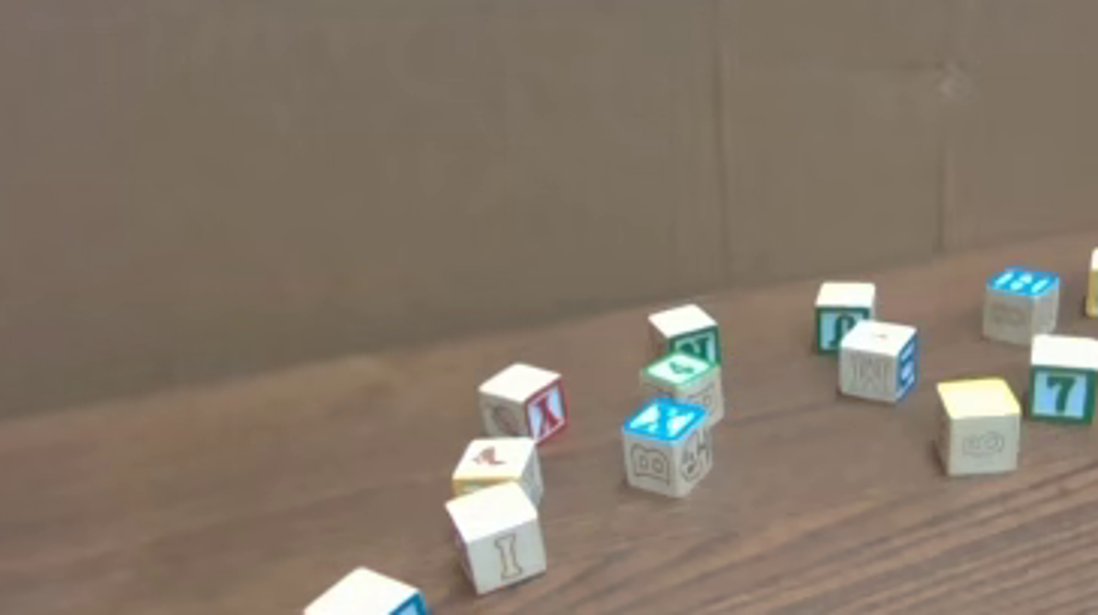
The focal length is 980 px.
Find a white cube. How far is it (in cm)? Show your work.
Position in the image: (499, 526)
Edges: (483, 488), (515, 583)
Size in pixels = √((515 − 483)² + (583 − 488)²) = 100 px
Physical size ≈ 4.0 cm
Distance from the camera = focal length × physical size ÷ size in pixels = 980 × 4.0 ÷ 100 = 39.2 cm
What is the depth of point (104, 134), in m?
0.553
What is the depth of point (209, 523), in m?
0.463
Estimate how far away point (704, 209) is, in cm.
62.7
